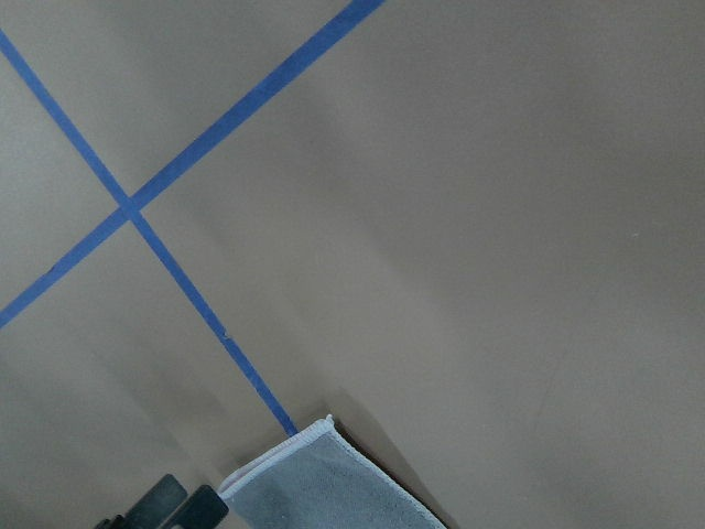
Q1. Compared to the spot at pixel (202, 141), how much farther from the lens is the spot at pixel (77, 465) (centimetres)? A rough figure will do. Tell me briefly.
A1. By about 14 centimetres.

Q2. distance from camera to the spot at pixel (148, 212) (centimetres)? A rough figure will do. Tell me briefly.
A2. Its depth is about 32 centimetres.

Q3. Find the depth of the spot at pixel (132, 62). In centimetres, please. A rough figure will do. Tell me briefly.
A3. I'd say 29 centimetres.

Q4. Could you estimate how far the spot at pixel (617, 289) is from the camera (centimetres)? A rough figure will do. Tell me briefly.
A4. It's roughly 26 centimetres from the lens.

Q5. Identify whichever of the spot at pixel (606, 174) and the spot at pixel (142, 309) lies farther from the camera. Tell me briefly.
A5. The spot at pixel (142, 309) sits farther back.

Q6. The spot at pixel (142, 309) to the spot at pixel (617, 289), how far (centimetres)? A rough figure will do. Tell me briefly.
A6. Around 30 centimetres.

